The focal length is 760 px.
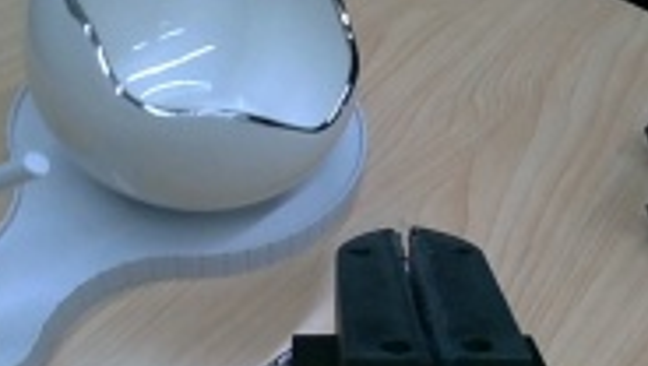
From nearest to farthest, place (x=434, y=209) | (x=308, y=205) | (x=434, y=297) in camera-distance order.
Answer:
(x=434, y=297) → (x=308, y=205) → (x=434, y=209)

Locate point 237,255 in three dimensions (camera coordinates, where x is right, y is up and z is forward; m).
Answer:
(-0.037, -0.031, 0.320)

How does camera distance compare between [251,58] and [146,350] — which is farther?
[251,58]

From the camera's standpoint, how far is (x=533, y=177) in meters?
0.39

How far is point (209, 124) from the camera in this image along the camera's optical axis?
264 millimetres

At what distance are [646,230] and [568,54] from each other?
14.3cm

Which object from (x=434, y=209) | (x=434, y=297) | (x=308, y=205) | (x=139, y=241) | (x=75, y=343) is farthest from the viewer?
(x=434, y=209)

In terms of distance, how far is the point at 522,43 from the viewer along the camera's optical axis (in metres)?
0.48

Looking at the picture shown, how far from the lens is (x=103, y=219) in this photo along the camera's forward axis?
320 millimetres

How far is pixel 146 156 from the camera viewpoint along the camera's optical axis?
0.895 ft

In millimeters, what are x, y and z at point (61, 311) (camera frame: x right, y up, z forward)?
(-102, -50, 291)

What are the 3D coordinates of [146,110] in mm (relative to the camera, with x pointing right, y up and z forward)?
(-60, 24, 260)

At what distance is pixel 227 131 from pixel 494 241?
0.15 metres

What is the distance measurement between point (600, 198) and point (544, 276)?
67mm

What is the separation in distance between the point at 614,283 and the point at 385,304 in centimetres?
29.0

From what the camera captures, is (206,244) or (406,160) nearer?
(206,244)

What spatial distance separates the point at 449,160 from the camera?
1.299 ft

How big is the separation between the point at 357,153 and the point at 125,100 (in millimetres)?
139

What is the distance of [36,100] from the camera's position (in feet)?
0.96

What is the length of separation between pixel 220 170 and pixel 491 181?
165 millimetres

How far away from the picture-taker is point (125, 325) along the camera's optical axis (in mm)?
303

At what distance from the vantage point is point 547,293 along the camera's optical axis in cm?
34.1

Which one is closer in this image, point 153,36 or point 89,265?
point 89,265
